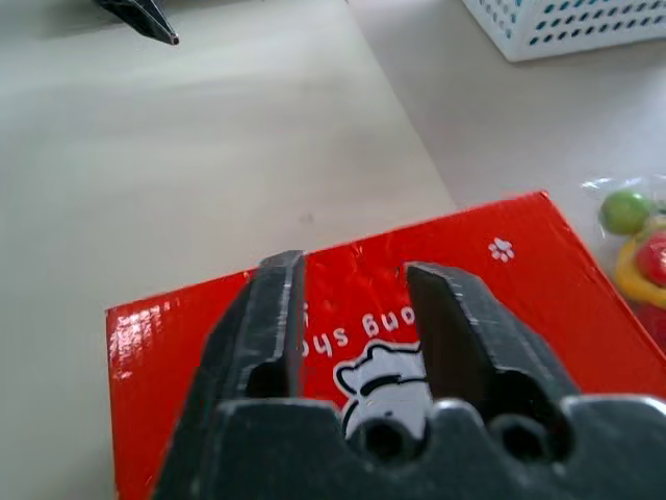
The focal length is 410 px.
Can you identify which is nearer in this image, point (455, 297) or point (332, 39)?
point (455, 297)

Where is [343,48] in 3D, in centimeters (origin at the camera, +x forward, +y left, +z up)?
(41.3, -1.7, 20.2)

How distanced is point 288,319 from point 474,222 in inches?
5.68

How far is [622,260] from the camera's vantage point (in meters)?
0.254

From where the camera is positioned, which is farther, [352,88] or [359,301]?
[352,88]

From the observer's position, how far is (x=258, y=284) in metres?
0.079

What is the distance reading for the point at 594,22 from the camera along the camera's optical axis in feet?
1.228

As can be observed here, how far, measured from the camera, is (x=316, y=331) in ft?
0.517

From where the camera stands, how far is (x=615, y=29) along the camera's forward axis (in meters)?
0.387

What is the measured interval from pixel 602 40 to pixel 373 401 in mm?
435

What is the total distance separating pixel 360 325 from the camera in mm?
159

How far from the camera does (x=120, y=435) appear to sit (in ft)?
0.486

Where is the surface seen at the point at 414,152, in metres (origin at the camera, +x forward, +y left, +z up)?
(0.334, -0.071, 0.079)

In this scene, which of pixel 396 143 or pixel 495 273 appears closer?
pixel 495 273

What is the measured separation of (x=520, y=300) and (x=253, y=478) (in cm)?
15.3

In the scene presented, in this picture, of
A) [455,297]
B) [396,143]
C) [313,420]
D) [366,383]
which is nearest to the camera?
[313,420]

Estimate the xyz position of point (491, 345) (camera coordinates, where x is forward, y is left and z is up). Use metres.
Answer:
(0.067, -0.027, -0.016)

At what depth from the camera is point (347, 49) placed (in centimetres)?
41.2

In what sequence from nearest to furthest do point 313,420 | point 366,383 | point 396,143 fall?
point 313,420 < point 366,383 < point 396,143

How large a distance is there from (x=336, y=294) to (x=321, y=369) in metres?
0.031

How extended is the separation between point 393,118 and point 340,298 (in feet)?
0.786

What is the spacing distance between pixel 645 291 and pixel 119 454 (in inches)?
10.91

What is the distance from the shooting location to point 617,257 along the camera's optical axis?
265mm
